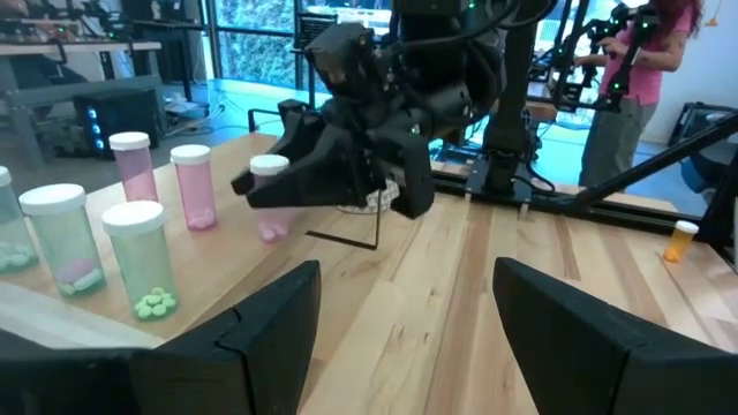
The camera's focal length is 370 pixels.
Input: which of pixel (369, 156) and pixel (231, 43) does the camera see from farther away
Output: Pixel (231, 43).
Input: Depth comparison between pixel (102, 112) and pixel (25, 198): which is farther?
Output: Pixel (102, 112).
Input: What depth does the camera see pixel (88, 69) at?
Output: Approximately 9.8 feet.
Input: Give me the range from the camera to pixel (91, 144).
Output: Approximately 9.1 feet.
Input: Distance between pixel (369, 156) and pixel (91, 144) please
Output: Approximately 10.9 feet.
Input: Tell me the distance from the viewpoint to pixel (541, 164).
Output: Approximately 10.2 feet.
